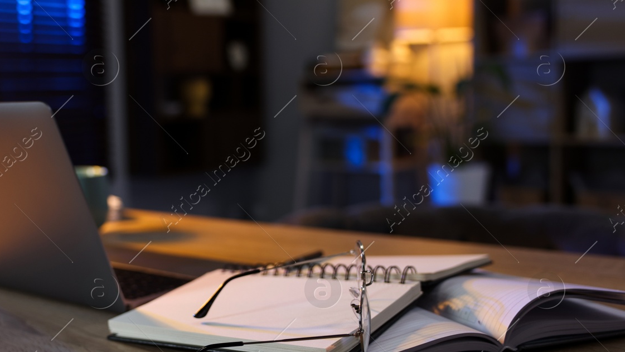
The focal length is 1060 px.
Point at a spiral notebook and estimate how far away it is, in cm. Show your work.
Position in the image: (285, 306)
Edge pixels: (111, 333), (488, 260)
Apparent size = √((488 − 111)² + (333 − 260)²) = 384 px
Physical size ≈ 30.3 cm
Distance = focal length × physical size / apparent size = 1060 × 30.3 / 384 = 83.6 cm
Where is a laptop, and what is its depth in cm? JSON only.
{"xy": [10, 202], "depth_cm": 90.2}
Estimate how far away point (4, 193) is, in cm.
90.4
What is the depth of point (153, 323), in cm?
83.0
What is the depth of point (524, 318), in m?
0.807
